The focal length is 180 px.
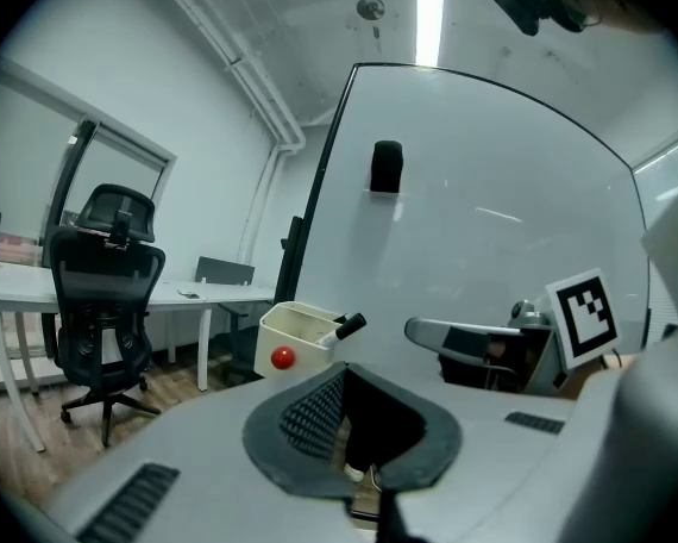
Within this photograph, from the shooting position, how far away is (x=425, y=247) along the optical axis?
298 millimetres

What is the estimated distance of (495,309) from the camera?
25.8cm

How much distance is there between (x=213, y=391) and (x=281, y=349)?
1490mm

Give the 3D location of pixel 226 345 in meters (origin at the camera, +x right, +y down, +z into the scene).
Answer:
(-0.818, 0.536, 1.131)

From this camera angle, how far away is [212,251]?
171.6 centimetres

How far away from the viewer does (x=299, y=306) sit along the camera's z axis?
1.105 feet

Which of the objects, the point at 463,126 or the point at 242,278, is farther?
the point at 242,278

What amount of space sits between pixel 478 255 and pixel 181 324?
2155 millimetres

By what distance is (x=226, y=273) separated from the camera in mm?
1757

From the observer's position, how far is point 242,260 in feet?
6.870

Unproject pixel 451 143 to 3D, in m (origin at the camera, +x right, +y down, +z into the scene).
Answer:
(0.238, -0.276, 0.299)

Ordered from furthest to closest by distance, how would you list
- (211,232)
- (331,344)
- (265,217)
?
(265,217) > (211,232) > (331,344)

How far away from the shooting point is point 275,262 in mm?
2241

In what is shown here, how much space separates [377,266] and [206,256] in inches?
78.01

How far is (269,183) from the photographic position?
7.504 ft

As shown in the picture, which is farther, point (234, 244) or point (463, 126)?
point (234, 244)

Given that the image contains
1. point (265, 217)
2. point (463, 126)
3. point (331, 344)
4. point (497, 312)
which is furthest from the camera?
point (265, 217)

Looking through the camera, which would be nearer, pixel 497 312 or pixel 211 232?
pixel 497 312

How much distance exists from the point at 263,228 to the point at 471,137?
2451mm

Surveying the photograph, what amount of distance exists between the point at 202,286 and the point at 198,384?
80.5 centimetres

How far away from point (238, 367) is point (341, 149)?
1749 mm

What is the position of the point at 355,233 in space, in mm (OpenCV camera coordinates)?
(30, -70, 330)

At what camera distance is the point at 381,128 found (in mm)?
338
